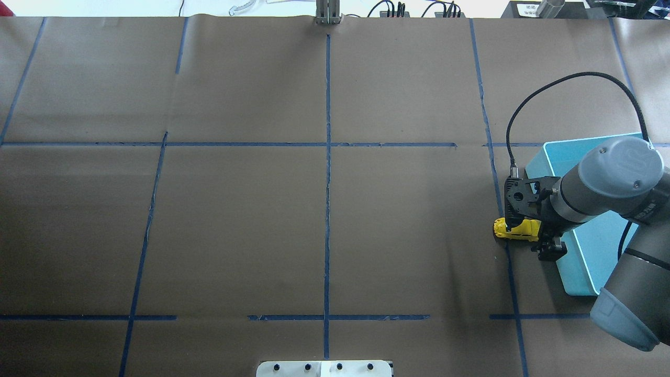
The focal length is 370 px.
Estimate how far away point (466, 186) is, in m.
0.862
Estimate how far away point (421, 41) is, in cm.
101.8
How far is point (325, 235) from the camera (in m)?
0.818
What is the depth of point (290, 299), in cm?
76.6
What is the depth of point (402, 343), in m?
0.739
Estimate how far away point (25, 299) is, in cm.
76.0
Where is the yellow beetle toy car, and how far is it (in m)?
(527, 230), 0.787 m
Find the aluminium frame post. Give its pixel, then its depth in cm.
(327, 11), 99.0 cm
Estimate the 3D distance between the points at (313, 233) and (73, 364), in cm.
53.5
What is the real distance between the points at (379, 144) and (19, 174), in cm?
85.2
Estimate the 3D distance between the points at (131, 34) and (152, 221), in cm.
56.4
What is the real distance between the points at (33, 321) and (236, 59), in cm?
74.6
